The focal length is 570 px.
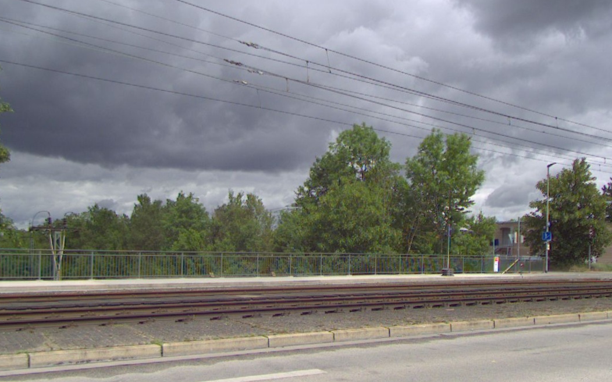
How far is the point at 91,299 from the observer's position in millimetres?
12315

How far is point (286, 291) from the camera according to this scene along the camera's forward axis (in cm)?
1563

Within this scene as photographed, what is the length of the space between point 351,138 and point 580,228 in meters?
23.4

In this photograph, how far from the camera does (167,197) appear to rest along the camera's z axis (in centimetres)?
6946

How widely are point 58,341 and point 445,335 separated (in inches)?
262

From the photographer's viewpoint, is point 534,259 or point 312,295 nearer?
point 312,295

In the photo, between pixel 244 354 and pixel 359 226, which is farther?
pixel 359 226

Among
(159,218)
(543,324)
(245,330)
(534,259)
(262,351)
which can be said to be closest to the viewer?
(262,351)

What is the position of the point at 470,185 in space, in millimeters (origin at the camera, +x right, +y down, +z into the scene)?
(12430, -346, 44628)

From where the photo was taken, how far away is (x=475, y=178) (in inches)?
1567

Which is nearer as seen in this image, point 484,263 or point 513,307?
point 513,307

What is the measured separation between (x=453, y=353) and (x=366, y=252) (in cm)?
2494

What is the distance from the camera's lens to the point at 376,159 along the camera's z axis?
4574 centimetres

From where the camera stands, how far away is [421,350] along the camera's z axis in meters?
8.73

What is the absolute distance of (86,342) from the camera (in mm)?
7615

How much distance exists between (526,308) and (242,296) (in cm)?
700

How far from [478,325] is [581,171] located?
147 ft

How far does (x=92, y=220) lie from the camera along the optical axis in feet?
251

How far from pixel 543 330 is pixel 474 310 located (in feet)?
6.39

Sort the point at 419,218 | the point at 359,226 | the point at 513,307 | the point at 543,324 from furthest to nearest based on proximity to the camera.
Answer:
the point at 419,218
the point at 359,226
the point at 513,307
the point at 543,324

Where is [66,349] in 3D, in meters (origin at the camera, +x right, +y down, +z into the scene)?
(-3.20, 2.02, 7.28)

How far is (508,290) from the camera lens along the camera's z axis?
798 inches

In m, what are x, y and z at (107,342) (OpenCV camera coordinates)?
(-2.82, 2.06, 7.81)
